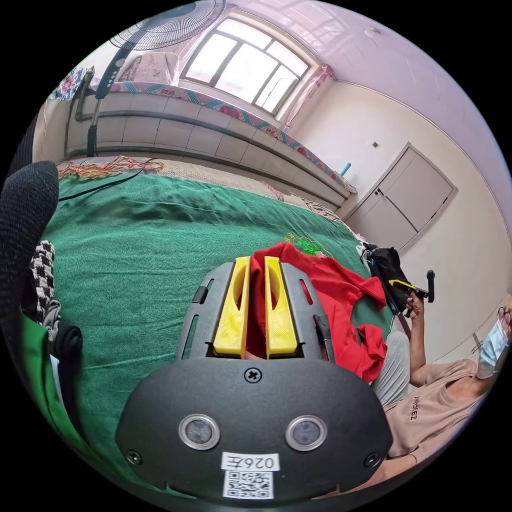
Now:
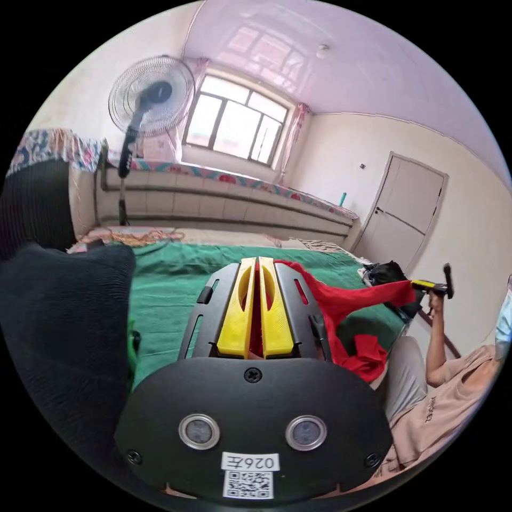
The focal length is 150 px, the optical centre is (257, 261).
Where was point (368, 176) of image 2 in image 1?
[378, 156]
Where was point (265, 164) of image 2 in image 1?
[269, 113]
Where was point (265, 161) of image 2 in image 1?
[270, 110]
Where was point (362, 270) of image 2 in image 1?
[362, 248]
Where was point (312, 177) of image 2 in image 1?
[319, 139]
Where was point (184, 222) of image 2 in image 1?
[166, 155]
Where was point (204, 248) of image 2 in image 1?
[188, 184]
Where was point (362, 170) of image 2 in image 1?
[373, 149]
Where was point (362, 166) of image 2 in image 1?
[375, 144]
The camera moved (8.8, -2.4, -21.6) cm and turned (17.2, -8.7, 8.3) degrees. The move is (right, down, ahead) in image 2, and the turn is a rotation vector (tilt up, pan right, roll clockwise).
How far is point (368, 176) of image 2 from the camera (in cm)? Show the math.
Match in image 1: (378, 156)
Lens distortion: too large to triangulate
Depth ~ 261.1 cm
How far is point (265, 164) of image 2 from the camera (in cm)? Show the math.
Match in image 1: (269, 113)
Lens distortion: too large to triangulate
Depth ~ 404.4 cm
